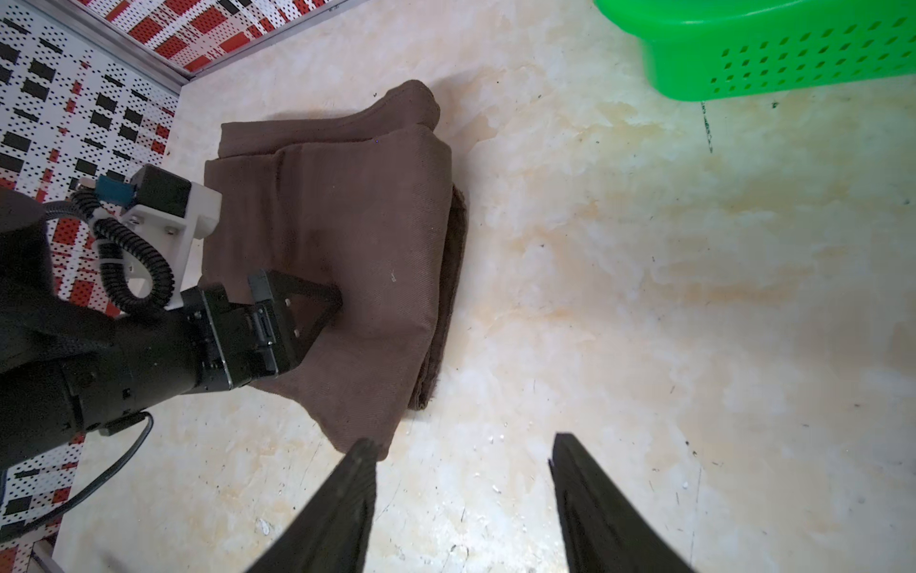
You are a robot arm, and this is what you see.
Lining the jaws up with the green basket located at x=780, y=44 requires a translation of 16 cm right and 12 cm up.
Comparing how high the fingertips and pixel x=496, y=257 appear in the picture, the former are lower.
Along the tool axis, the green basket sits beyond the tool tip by 13 cm.
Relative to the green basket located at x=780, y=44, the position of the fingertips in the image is lower.
